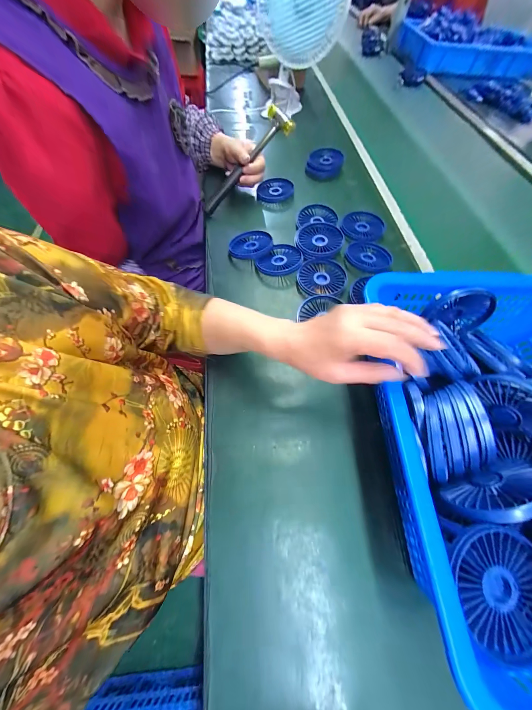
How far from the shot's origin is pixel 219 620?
0.25 m

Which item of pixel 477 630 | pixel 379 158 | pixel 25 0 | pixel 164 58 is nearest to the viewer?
pixel 477 630

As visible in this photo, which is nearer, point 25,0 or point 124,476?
point 124,476

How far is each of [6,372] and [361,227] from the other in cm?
57.9

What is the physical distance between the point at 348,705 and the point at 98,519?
281mm

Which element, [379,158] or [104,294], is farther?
[379,158]

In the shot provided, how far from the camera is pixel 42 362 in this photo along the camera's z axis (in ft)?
0.51

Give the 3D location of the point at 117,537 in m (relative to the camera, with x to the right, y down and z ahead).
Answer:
(-0.119, 0.147, 0.196)

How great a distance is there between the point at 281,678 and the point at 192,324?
36.7 cm

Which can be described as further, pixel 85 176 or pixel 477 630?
pixel 85 176

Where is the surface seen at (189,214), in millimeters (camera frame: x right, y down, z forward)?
(-167, -307, 532)

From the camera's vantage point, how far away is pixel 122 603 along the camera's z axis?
0.20 metres

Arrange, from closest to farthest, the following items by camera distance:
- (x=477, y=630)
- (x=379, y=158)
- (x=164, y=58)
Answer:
1. (x=477, y=630)
2. (x=164, y=58)
3. (x=379, y=158)

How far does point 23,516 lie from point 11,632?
0.07m

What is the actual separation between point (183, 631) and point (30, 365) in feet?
3.26

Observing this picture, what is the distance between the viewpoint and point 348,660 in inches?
9.17

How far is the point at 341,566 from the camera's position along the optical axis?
0.27m

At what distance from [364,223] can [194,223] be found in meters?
0.37

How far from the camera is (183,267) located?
1.913ft

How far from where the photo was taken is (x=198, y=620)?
72.9cm

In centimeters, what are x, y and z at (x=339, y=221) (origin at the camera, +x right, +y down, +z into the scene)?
(15.4, -28.0, 51.3)

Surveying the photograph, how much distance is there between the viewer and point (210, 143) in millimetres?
548

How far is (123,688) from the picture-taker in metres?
0.69
